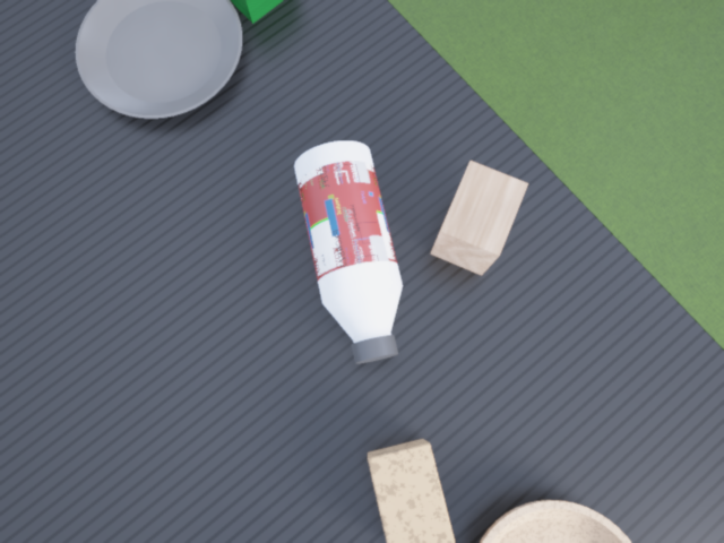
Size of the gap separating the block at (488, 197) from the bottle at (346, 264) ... 3.0 centimetres
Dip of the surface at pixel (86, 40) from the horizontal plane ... 33 deg
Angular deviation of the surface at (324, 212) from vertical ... 60 deg
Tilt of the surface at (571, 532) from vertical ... 89 deg
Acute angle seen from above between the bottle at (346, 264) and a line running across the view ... 78 deg
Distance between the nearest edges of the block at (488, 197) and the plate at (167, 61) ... 20.4 centimetres
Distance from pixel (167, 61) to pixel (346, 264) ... 24.8 centimetres
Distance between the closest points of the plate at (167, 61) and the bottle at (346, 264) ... 9.9 centimetres
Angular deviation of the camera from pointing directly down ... 13 deg
